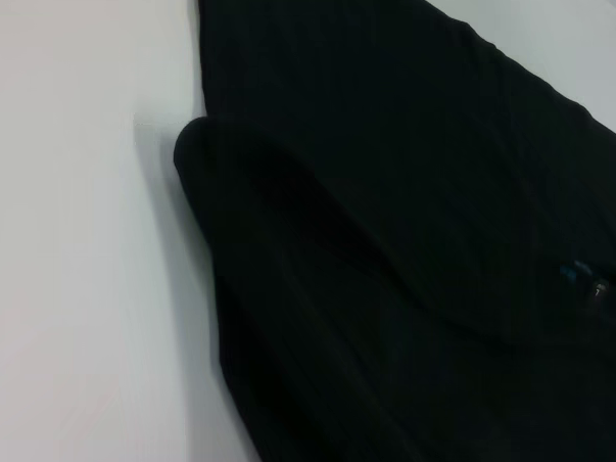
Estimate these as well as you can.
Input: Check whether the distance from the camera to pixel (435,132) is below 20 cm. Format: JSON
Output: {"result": false}
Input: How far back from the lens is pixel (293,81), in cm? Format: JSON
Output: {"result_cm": 32.1}
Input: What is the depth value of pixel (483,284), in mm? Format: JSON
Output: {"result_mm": 325}
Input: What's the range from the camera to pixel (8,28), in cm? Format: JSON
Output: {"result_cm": 22.2}
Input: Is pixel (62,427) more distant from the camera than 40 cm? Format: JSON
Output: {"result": false}
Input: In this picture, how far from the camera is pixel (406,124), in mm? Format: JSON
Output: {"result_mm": 373}
